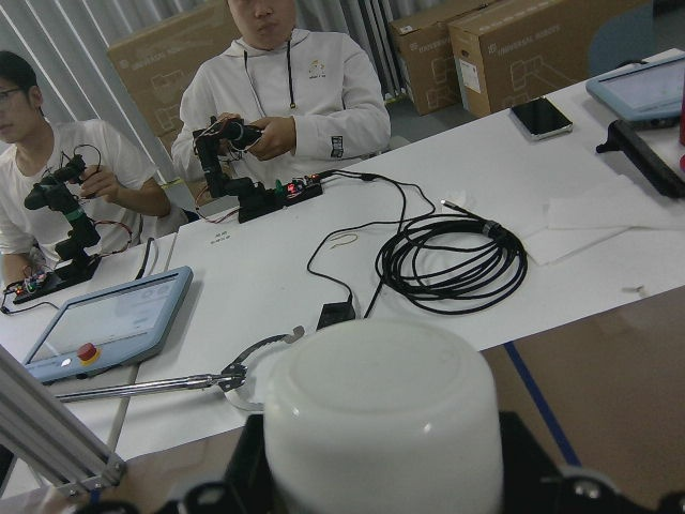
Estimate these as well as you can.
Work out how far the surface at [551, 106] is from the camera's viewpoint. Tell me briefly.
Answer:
Depth: 1034 mm.
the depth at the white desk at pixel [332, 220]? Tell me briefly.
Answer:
The white desk at pixel [332, 220] sits about 990 mm away.
